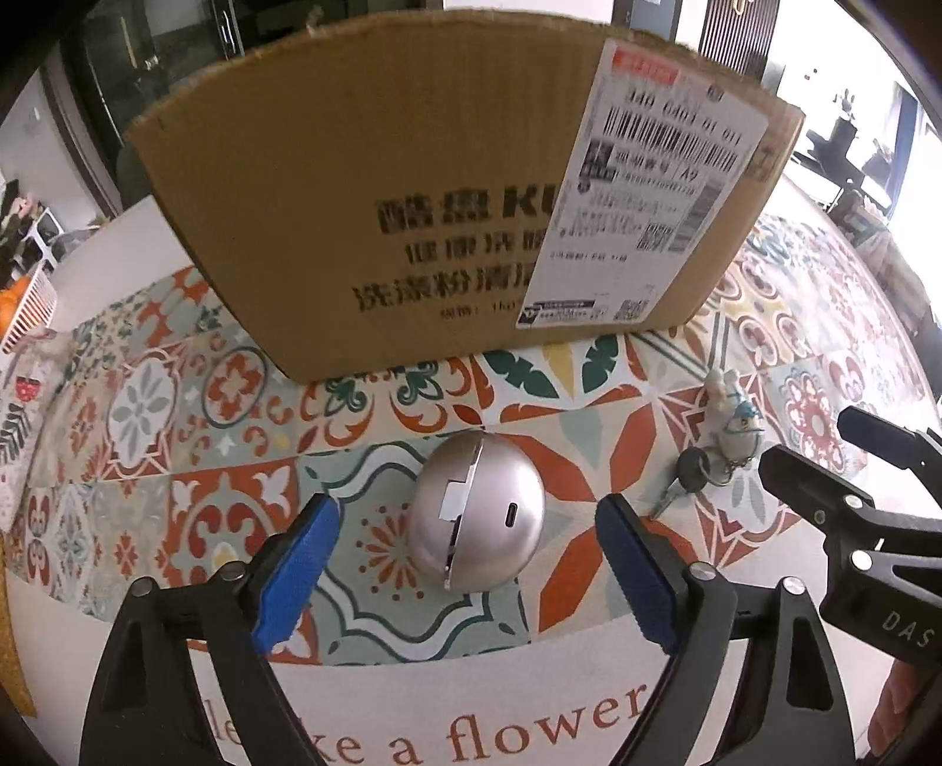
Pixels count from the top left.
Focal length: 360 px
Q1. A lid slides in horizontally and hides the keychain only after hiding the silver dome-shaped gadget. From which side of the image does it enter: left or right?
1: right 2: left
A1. 2

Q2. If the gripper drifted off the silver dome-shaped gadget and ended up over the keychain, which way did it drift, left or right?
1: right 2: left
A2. 1

